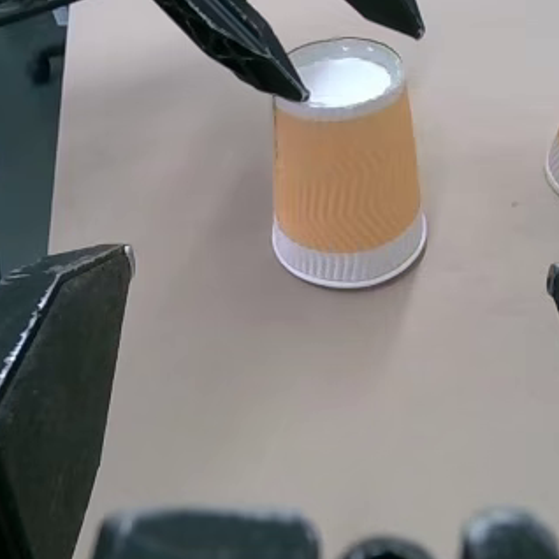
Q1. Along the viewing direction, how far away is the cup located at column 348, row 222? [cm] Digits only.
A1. 27.8

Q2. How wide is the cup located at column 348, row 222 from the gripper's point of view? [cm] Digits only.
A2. 5.7

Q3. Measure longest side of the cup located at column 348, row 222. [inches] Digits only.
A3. 4.0

